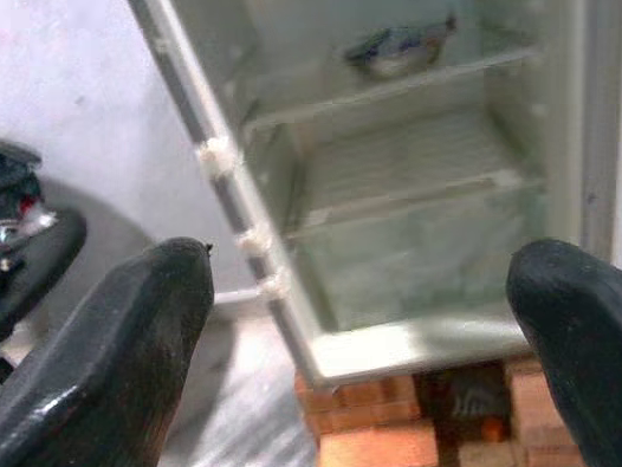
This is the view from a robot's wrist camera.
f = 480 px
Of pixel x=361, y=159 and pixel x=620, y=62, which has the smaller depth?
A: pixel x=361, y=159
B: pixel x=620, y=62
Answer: B
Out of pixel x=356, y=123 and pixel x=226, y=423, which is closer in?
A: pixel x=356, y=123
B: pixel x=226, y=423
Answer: A
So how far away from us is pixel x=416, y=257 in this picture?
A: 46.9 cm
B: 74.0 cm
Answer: B
